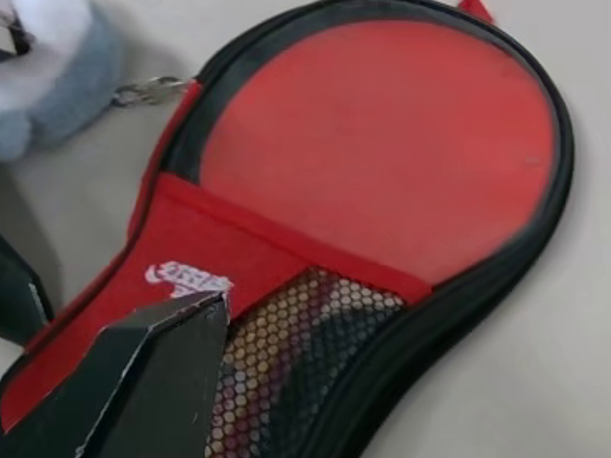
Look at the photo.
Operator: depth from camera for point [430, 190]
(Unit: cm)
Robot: I'd say 27.7 centimetres.
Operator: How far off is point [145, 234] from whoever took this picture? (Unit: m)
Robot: Somewhere near 0.280 metres.
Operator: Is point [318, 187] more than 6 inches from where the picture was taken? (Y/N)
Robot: Y.
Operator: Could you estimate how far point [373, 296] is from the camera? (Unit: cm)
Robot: It's 25.0 centimetres away.
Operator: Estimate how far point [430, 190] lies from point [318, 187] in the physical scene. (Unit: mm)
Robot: About 48 millimetres, straight-line.
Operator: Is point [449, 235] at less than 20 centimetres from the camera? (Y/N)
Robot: N.
